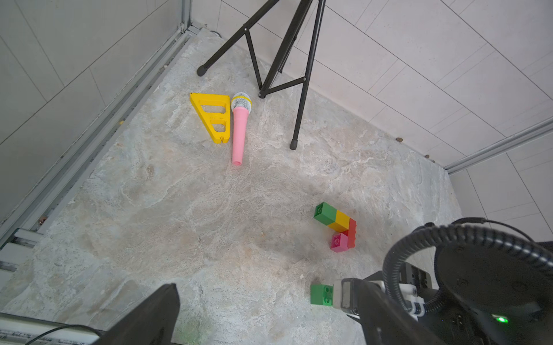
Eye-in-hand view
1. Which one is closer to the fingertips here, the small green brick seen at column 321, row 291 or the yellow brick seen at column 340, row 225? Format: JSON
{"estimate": "small green brick"}
